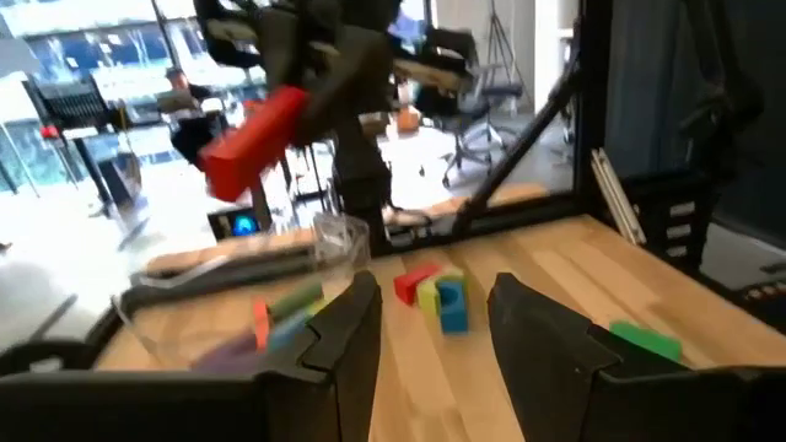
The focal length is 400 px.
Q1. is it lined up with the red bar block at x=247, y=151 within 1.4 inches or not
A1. no

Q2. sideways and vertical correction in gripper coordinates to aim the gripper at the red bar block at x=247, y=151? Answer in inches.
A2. 2.6 inches left, 1.2 inches up

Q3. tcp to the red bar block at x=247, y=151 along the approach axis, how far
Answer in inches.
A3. 2.1 inches

